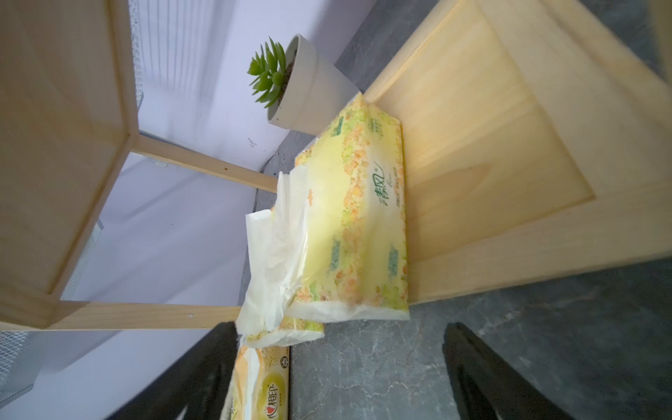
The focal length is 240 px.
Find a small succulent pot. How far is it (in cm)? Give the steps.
Pixel: (320, 91)
Opposite edges: (272, 123), (328, 61)
Size in the image = sqrt((328 - 272)^2 + (123 - 61)^2) = 84 px
Actual size: about 8.7 cm
Distance from the camera = focal length * actual size / size in the image = 240 * 8.7 / 84 = 24.9 cm
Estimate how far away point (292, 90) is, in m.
0.23
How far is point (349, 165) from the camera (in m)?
0.14
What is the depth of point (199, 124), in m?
0.56
